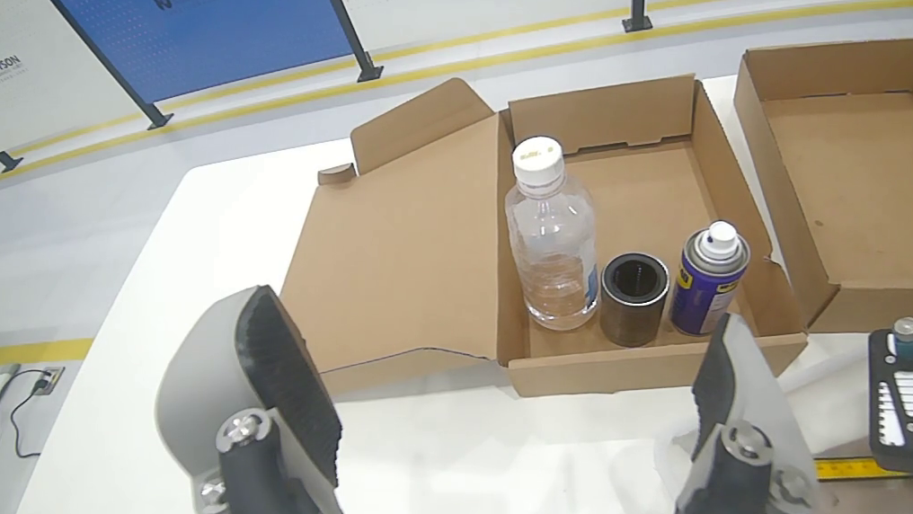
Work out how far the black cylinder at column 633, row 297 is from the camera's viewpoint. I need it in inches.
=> 12.5 in.
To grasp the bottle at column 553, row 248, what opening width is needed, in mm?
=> 64 mm.
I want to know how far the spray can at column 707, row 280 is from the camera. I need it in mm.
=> 296 mm.
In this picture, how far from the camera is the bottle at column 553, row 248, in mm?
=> 307 mm.
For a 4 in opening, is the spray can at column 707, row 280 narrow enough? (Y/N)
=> Y.
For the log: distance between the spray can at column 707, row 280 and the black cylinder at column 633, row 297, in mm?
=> 51 mm.
